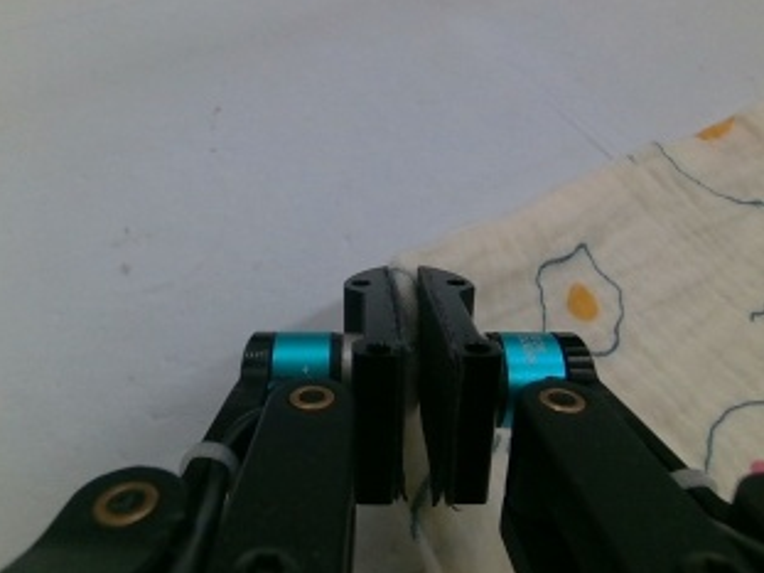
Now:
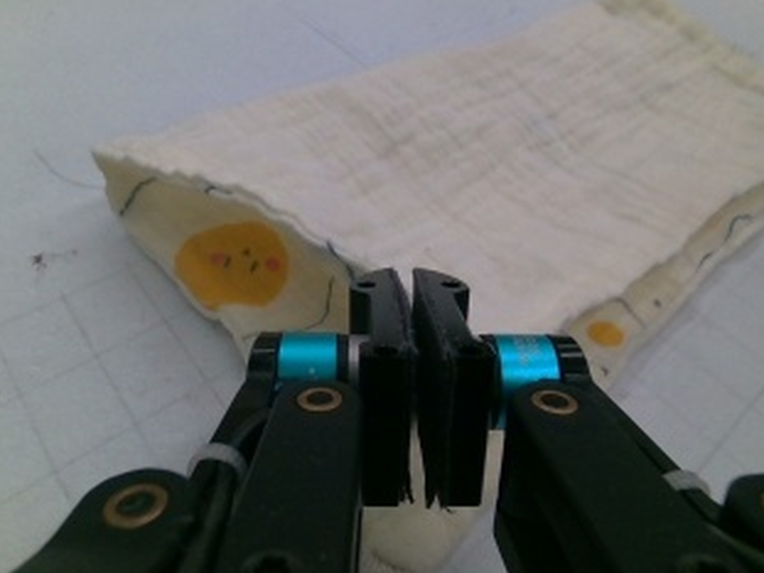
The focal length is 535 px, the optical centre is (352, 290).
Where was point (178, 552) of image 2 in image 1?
on the gripper
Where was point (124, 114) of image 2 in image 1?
hidden
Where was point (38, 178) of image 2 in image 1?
hidden
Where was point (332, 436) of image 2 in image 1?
on the gripper
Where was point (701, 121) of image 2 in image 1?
out of view
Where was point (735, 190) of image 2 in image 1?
out of view
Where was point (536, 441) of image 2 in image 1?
on the gripper
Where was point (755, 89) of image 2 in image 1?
out of view
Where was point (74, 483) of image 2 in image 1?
out of view
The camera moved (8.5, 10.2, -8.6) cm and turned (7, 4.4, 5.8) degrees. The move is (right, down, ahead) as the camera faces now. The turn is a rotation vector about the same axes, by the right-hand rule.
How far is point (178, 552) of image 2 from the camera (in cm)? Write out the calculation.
In image 1: it moves with the camera, so can't triangulate
Depth by eye ≈ 5.2 cm
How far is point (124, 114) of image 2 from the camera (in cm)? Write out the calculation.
In image 1: hidden, so can't triangulate
Depth by eye ≈ 21.2 cm
